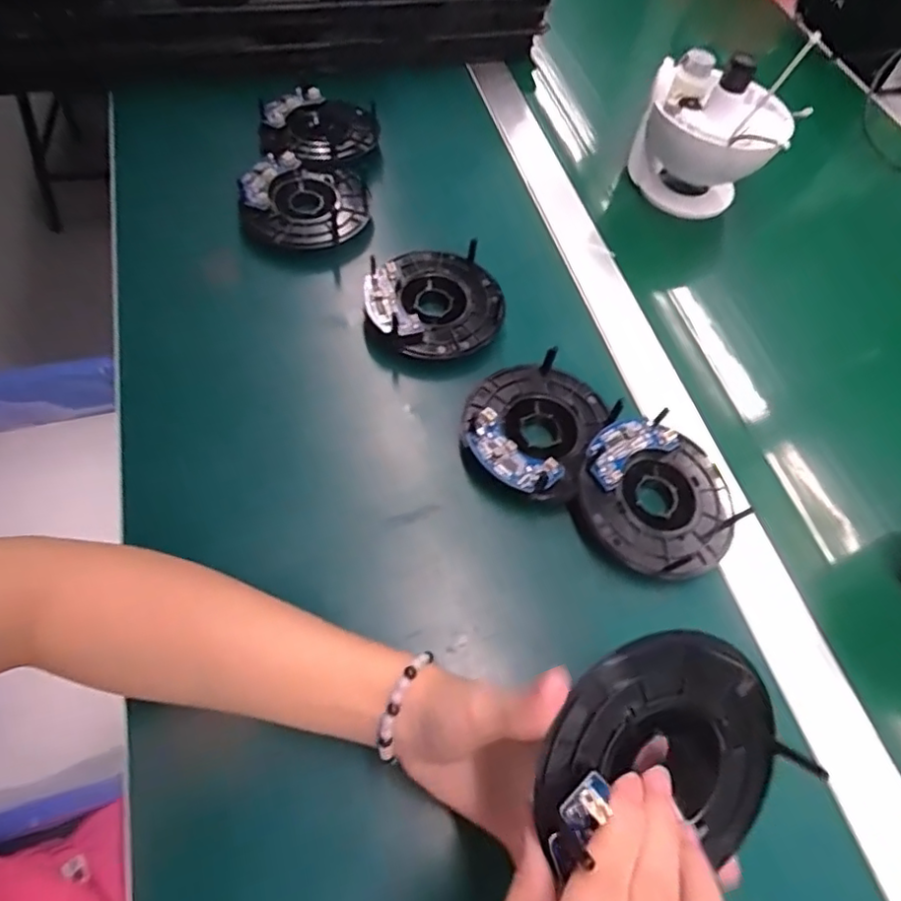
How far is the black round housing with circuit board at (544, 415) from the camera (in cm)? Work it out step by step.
Edge pixels: (554, 347), (492, 483)
Actual size ≈ 9.9 cm
Apparent size = √((554 − 492)² + (483 − 347)²) = 149 px
Focal length ≈ 600 px
Depth = focal length × actual size / apparent size = 600 × 9.9 / 149 = 39.9 cm
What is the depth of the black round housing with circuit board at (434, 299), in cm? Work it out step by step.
Edge pixels: (363, 299), (505, 300)
Actual size ≈ 10.5 cm
Apparent size = √((505 − 363)² + (300 − 299)²) = 142 px
Depth = focal length × actual size / apparent size = 600 × 10.5 / 142 = 44.4 cm
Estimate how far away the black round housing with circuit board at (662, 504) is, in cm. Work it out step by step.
Edge pixels: (596, 433), (714, 569)
Actual size ≈ 11.2 cm
Apparent size = √((714 − 596)² + (569 − 433)²) = 180 px
Depth = focal length × actual size / apparent size = 600 × 11.2 / 180 = 37.3 cm
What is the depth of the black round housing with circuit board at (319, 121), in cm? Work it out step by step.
Edge pixels: (260, 117), (380, 131)
Actual size ≈ 10.6 cm
Apparent size = √((380 − 260)² + (131 − 117)²) = 121 px
Depth = focal length × actual size / apparent size = 600 × 10.6 / 121 = 52.6 cm
